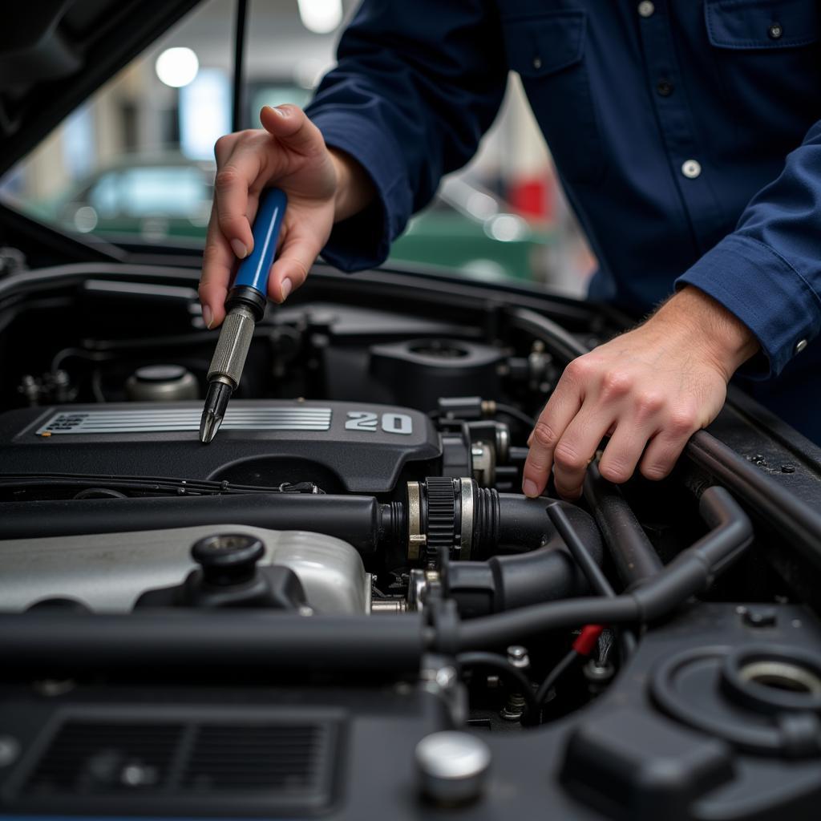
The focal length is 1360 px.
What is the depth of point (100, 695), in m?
0.70
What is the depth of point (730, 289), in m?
0.93
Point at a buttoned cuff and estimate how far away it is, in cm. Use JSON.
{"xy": [387, 184], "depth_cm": 119.6}
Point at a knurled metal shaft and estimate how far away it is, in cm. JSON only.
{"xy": [232, 345], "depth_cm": 98.5}
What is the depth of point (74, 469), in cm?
94.1
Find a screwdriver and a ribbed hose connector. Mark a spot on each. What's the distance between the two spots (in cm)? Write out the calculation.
Screwdriver: at (241, 311), depth: about 100.8 cm
Ribbed hose connector: at (441, 517), depth: about 89.4 cm
Difference across the image: about 20.5 cm
Depth difference = 100.8 - 89.4 = 11.4 cm
Straight-line distance = sqrt(difference across the image^2 + depth difference^2) = sqrt(20.5^2 + 11.4^2) = 23.5 cm
